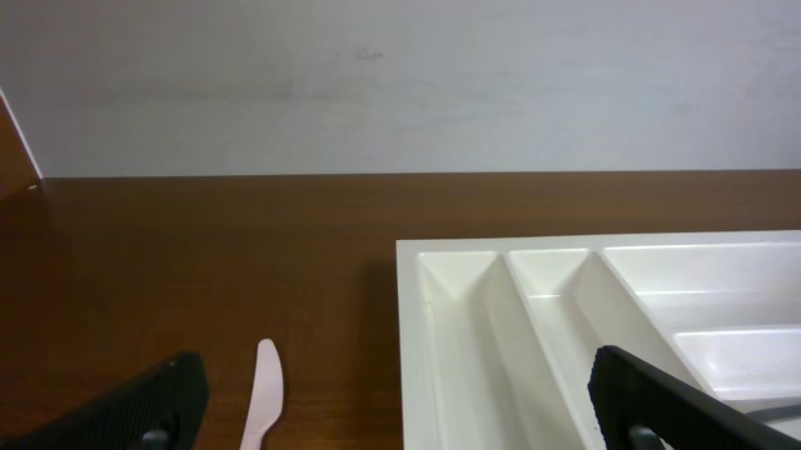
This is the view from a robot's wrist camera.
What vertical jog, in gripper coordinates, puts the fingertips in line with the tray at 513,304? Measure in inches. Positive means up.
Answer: -4.8
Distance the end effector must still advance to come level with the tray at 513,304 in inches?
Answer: 7.3
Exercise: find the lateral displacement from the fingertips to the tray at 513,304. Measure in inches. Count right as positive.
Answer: +3.4
